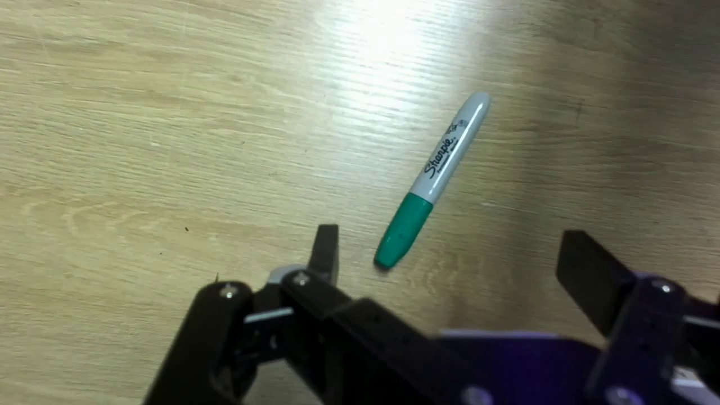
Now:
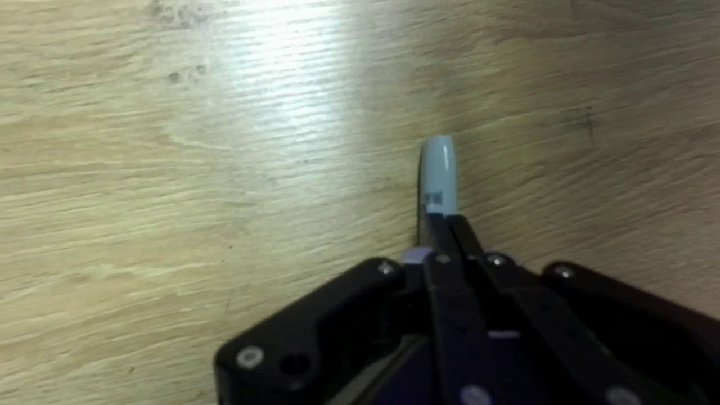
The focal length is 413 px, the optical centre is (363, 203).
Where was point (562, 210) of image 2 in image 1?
[539, 157]
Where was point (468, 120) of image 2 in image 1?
[497, 77]
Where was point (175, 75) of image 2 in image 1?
out of view
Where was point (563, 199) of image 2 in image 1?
[542, 151]
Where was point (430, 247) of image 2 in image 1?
on the gripper
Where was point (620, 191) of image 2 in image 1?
[584, 161]
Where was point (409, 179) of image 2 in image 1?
[445, 99]
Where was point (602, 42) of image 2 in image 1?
[607, 60]
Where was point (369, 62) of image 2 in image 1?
[447, 18]
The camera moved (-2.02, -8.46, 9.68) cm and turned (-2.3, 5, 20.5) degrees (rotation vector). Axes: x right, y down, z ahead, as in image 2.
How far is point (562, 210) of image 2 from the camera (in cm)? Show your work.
Match in image 1: (539, 157)
Lens distortion: small
Corrected for the turn = (539, 157) rotated by (2.3, -5, -20.5) degrees = (471, 91)
Disparity in y = 91 - 210 = -119 px
Pixels from centre = 91 - 203 = -112 px
Depth = (focal length · move down - pixels from centre · move ahead) / disparity = (413 · (-8.46) - (-112) · 9.68) / (-119) = (-3493.98 - (-1084.16)) / (-119) = -2409.82 / (-119) = 20.3 cm
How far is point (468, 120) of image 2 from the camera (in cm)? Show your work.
Match in image 1: (497, 77)
Lens distortion: small
Corrected for the turn = (497, 77) rotated by (2.3, -5, -20.5) degrees = (406, 29)
Disparity in y = 29 - 120 = -91 px
Pixels from centre = 29 - 203 = -174 px
Depth = (focal length · move down - pixels from centre · move ahead) / disparity = (413 · (-8.46) - (-174) · 9.68) / (-91) = (-3493.98 - (-1684.32)) / (-91) = -1809.66 / (-91) = 19.9 cm
